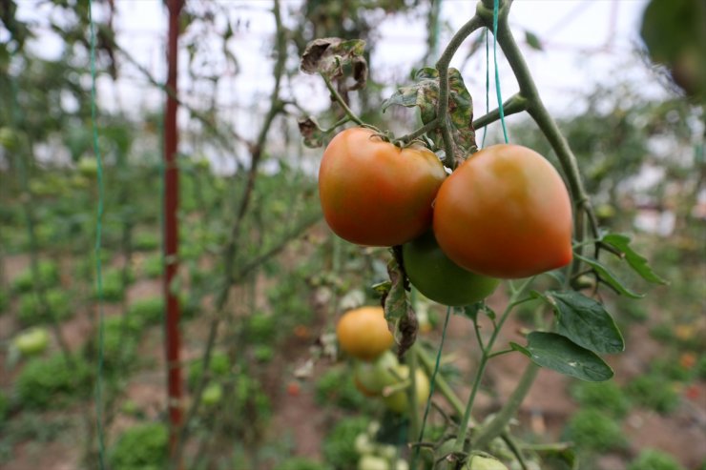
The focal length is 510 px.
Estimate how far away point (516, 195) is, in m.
0.24
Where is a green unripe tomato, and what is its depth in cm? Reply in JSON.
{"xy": [443, 275], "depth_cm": 28.5}
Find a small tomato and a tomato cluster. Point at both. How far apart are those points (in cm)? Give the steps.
Small tomato: at (364, 333), depth ≈ 50.7 cm
Tomato cluster: at (454, 208), depth ≈ 24.9 cm
Gap in the image plane ≈ 11.7 cm
Depth gap = 50.7 - 24.9 = 25.8 cm
Straight-line distance = √(gap in the image plane² + depth gap²) = √(11.7² + 25.8²) = 28.3 cm
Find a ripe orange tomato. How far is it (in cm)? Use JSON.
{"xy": [505, 214], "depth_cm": 24.4}
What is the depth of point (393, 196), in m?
0.26
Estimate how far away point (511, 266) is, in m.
0.25
